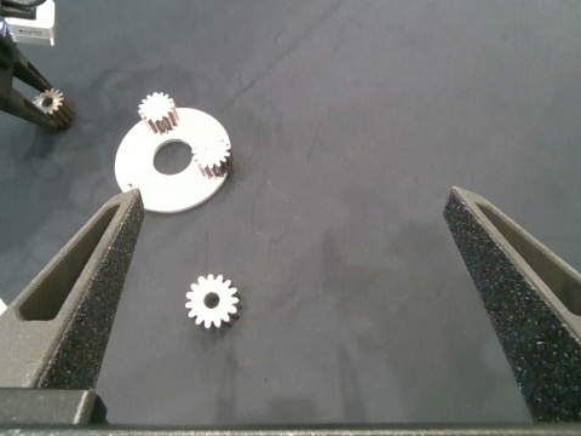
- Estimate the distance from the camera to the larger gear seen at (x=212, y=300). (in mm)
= 394
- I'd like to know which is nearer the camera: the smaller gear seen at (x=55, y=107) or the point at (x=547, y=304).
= point at (x=547, y=304)
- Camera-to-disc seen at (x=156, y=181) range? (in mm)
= 439
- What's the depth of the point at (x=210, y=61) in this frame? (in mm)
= 520
